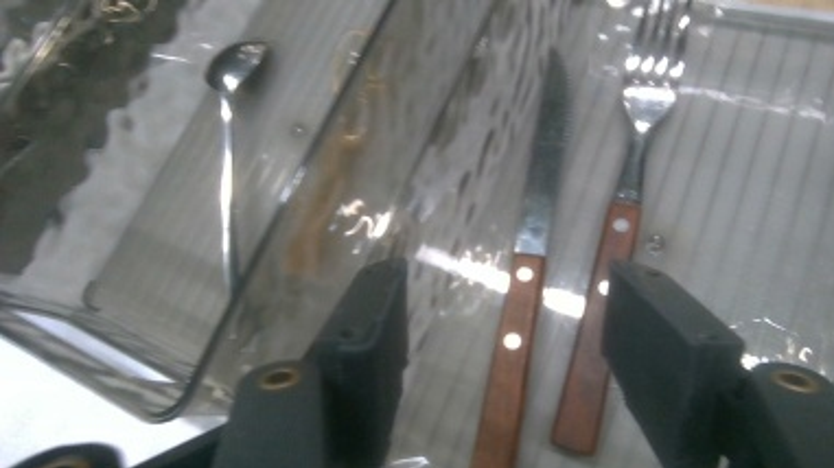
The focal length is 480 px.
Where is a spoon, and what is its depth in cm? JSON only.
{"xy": [237, 64], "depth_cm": 26.5}
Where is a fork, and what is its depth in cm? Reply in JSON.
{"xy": [655, 64], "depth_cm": 22.3}
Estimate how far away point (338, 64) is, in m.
0.263
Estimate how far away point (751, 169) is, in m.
0.199
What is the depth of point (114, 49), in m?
0.228
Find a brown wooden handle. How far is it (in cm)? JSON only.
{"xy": [574, 431], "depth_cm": 17.7}
